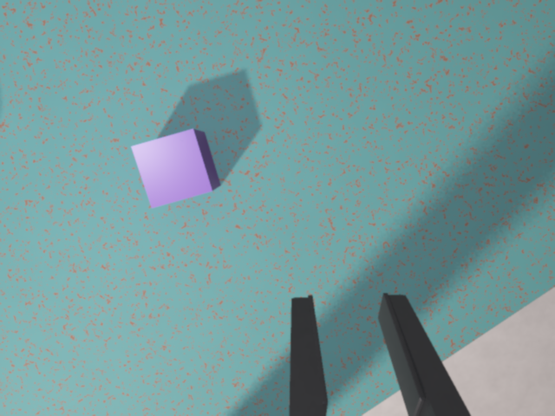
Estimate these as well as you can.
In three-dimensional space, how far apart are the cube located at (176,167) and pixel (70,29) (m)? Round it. 0.15 m.
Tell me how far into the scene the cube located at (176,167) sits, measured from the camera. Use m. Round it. 0.28 m.
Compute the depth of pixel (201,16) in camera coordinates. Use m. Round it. 0.31 m.
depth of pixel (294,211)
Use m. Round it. 0.33 m.
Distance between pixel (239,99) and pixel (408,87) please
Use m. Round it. 0.14 m.
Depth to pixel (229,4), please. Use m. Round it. 0.31 m.
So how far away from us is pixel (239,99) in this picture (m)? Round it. 0.32 m.
